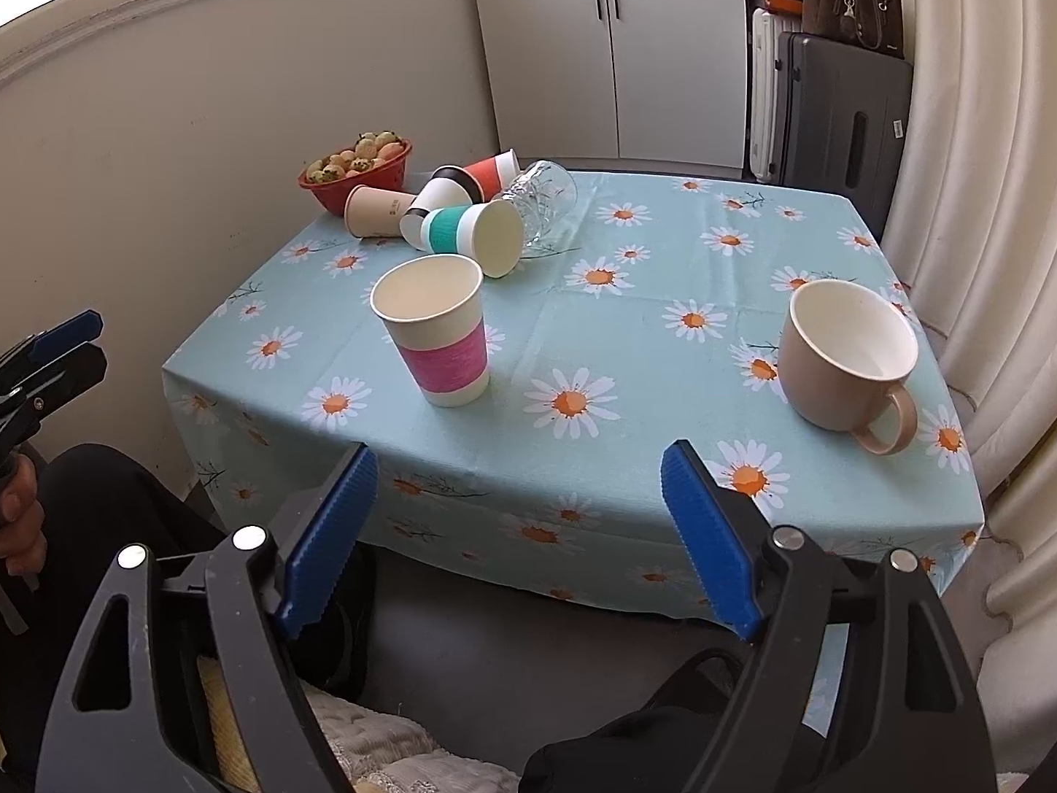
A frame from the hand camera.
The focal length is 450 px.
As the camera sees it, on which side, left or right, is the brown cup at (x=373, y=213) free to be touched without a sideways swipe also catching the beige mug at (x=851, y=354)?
Left.

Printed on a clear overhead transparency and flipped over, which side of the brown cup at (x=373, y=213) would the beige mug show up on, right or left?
Left.

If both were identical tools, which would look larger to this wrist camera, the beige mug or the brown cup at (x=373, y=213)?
The beige mug.

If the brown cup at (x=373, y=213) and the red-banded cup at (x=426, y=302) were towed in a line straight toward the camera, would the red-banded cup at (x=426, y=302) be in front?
Yes.

